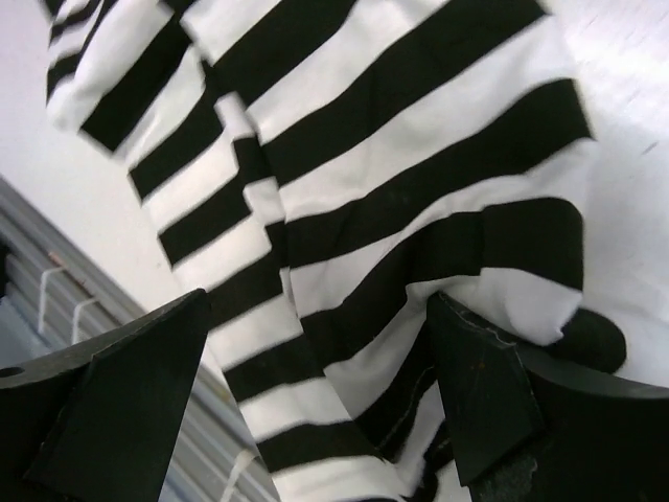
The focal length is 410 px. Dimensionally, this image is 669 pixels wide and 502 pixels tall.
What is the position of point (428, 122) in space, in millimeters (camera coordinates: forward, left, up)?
(132, -30, 43)

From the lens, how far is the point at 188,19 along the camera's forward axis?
173 millimetres

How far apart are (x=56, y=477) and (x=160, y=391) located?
0.123 ft

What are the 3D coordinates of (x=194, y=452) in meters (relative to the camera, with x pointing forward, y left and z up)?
(0.259, 0.089, -0.124)

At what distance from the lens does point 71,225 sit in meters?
0.28

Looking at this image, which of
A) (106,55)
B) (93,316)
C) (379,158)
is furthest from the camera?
(93,316)

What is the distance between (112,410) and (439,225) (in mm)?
102

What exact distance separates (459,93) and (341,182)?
51 millimetres

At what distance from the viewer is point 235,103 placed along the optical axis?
0.579ft

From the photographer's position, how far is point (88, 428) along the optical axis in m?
0.08

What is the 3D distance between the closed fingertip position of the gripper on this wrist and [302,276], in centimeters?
1.8

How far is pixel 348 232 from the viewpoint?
15.2cm

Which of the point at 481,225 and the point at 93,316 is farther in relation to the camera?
the point at 93,316

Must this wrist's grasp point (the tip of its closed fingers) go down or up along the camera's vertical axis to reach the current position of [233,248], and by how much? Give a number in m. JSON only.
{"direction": "up", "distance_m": 0.021}

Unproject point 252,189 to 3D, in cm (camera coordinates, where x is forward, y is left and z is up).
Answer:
(17.8, 3.6, 2.9)

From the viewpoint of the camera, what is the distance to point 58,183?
10.85 inches

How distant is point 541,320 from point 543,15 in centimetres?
8.4

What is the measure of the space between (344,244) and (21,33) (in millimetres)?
271

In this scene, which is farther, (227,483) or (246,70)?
(227,483)

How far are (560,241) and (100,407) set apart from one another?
0.12m

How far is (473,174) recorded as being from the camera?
0.413ft

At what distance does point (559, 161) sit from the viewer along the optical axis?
0.11 m

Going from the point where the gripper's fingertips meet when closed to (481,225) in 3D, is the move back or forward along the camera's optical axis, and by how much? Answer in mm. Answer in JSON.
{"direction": "back", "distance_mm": 27}

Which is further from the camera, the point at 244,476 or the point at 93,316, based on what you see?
the point at 93,316

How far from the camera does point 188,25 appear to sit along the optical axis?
0.572ft

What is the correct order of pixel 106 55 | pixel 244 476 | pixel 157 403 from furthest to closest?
pixel 244 476, pixel 106 55, pixel 157 403

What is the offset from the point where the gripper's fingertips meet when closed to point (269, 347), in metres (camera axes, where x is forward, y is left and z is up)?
(0.034, 0.023, -0.024)
